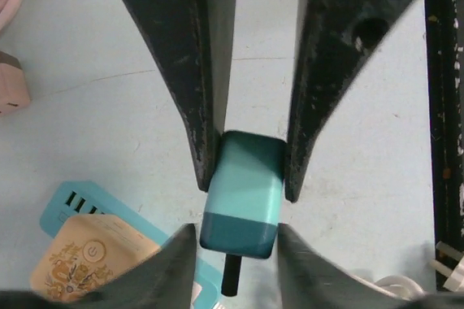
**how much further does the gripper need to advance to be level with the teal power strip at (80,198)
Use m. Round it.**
0.09 meters more.

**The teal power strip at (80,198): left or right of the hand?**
Left!

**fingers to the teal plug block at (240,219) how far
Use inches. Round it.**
It measures 1 inch.

